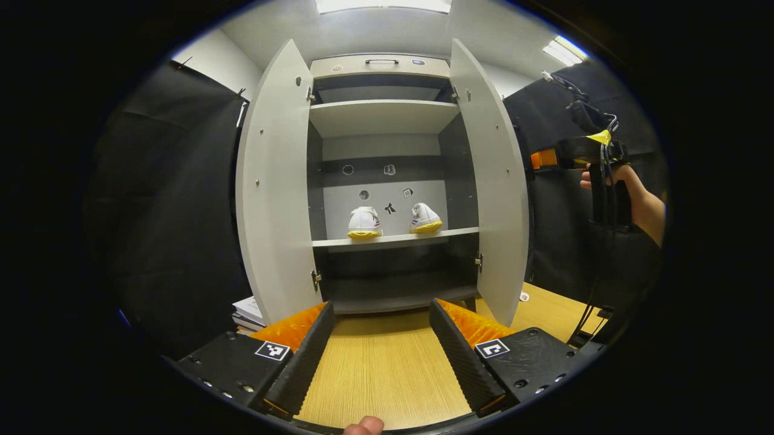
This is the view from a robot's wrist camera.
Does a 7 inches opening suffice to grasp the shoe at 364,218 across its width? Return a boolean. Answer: True
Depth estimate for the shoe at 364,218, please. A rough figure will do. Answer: 18 inches.
